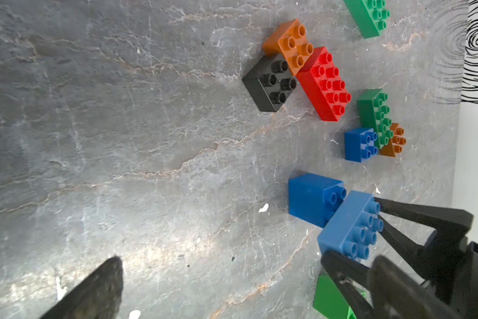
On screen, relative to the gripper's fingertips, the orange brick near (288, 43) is higher.
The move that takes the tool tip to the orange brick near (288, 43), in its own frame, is 3.6 centimeters right, 4.7 centimeters up and 14.8 centimeters forward.
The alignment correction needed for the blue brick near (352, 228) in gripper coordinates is 8.2 centimeters right and 6.6 centimeters down.
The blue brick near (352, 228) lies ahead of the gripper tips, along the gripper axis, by 7.7 centimeters.
